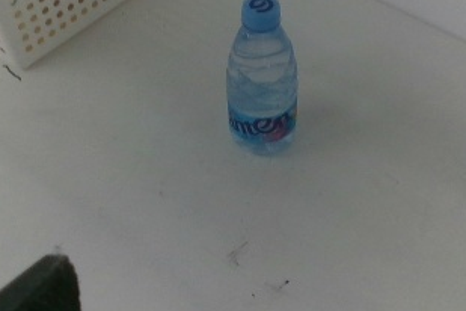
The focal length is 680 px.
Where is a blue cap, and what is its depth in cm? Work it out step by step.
Pixel: (260, 6)
Opposite edges: (242, 12), (279, 12)
Size in the image = 279 - 242 = 37 px
Real size ≈ 3.0 cm
Depth = focal length × real size / size in the image = 680 × 3.0 / 37 = 55.1 cm
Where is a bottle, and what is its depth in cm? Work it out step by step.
Pixel: (263, 70)
Opposite edges: (226, 74), (296, 74)
Size in the image = 296 - 226 = 70 px
Real size ≈ 6.1 cm
Depth = focal length × real size / size in the image = 680 × 6.1 / 70 = 59.3 cm
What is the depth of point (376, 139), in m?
0.689
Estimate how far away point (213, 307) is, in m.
0.568
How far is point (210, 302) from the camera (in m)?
0.571
